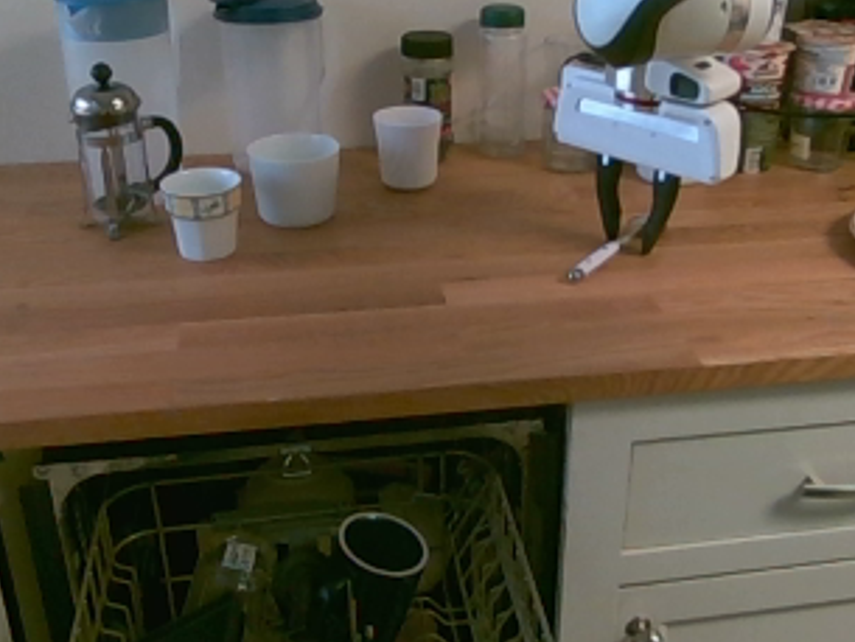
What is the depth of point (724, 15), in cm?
95.1
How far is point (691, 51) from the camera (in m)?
0.968
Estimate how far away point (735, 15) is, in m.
0.955
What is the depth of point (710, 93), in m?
1.035
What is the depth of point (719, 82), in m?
1.046
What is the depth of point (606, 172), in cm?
116.3
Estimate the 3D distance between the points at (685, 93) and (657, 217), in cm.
14.2
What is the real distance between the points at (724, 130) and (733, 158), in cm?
3.4
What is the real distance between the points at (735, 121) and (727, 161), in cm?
3.8
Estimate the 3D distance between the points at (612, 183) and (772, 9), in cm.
26.1
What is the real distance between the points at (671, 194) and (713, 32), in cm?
20.8
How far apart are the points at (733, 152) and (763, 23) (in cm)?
14.2
